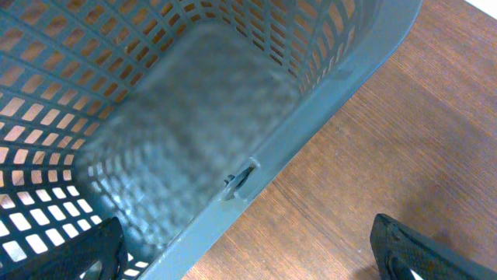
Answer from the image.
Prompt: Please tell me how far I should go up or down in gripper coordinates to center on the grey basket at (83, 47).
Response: Up by 1.6 inches.

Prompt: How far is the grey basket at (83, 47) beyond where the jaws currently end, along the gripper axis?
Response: Approx. 9.3 inches.

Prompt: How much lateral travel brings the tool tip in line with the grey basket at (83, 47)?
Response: Left by 7.6 inches.

